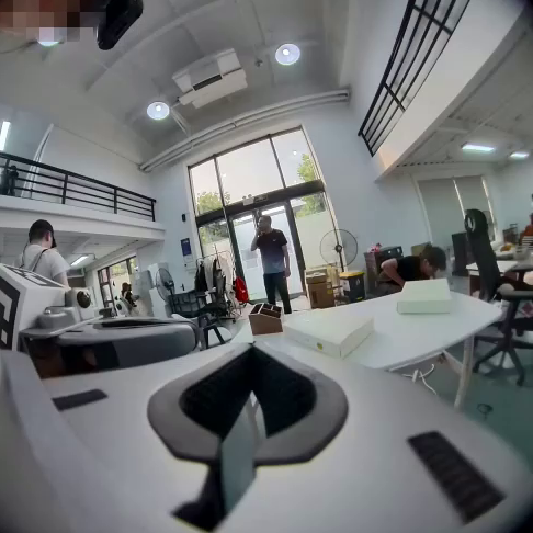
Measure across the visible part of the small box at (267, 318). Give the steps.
Physical size: about 15.2 cm
Endpoints: (249, 320), (280, 318)
Size in pixels = sqrt((280 - 249)^2 + (320 - 318)^2) = 31 px
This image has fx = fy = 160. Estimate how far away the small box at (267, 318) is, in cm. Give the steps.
Depth = focal length * physical size / size in pixels = 160 * 15.2 / 31 = 78.5 cm
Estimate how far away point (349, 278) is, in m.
2.707
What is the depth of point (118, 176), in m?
3.320
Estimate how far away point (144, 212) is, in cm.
412.0
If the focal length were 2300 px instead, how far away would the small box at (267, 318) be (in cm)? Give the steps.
Depth = focal length * physical size / size in pixels = 2300 * 15.2 / 31 = 1127.7 cm
